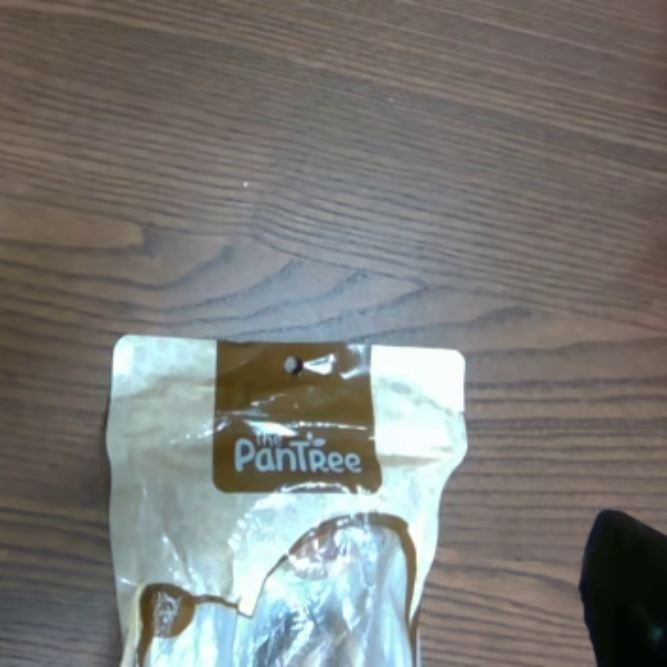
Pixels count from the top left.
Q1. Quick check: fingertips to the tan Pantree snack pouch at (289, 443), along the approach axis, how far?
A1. Roughly 135 mm.

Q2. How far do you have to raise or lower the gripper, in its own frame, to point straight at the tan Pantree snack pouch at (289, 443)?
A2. 81 mm down.

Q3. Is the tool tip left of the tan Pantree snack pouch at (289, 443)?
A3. yes

